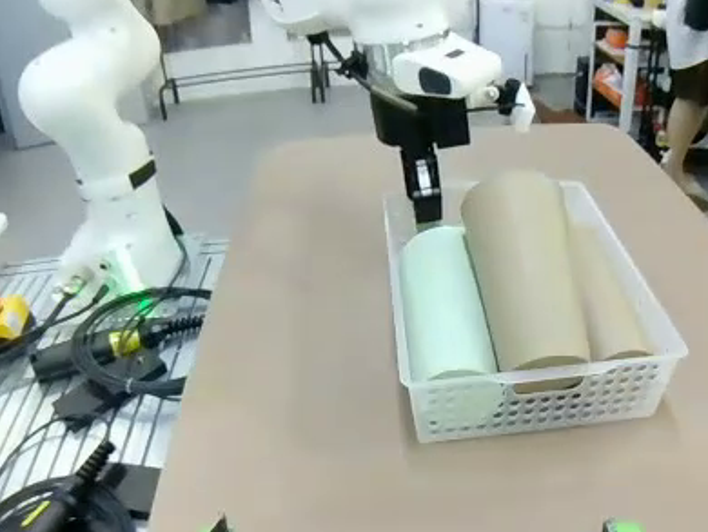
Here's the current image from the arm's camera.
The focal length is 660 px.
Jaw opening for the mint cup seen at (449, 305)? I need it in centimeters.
6.0 cm

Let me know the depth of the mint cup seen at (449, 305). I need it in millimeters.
496 mm

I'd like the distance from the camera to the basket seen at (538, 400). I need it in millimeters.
474 mm

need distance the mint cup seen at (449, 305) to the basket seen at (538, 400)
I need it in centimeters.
9.7 cm

